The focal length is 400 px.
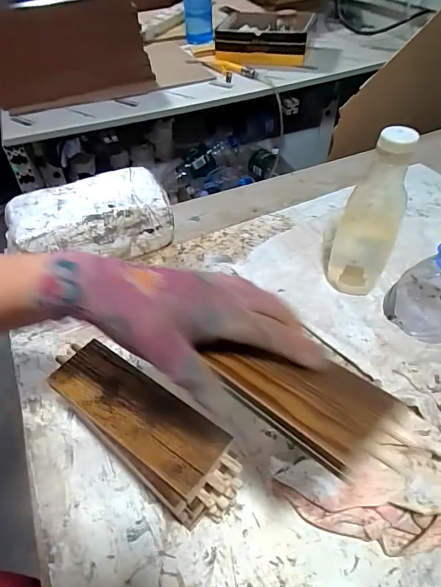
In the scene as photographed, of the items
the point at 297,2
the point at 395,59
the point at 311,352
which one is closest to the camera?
the point at 311,352

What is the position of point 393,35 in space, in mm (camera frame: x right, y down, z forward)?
(562, -843, 1343)

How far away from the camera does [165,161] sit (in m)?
1.689

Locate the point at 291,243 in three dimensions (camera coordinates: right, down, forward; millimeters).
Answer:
(117, -84, 673)

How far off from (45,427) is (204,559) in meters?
0.226

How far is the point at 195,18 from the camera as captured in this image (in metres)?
1.733

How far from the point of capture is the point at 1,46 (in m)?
1.150

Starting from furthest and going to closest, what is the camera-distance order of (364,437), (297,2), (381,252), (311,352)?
(297,2)
(381,252)
(311,352)
(364,437)

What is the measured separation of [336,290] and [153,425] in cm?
35.5

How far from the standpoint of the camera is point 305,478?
384 mm

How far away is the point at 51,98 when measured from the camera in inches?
48.85

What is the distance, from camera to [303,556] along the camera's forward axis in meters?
0.363

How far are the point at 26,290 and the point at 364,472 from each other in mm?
332

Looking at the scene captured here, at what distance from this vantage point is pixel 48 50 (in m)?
1.175

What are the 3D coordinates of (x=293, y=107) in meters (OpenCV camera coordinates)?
(0.237, -0.612, 1.333)

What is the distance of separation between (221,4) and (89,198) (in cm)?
171.5

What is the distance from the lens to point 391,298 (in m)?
0.568

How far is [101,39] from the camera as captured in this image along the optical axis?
3.967 ft

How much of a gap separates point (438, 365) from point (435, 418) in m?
0.070

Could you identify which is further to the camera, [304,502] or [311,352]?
[304,502]

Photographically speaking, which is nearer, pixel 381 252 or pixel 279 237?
pixel 381 252

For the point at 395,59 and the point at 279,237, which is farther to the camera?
the point at 395,59

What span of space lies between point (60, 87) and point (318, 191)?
0.927 m
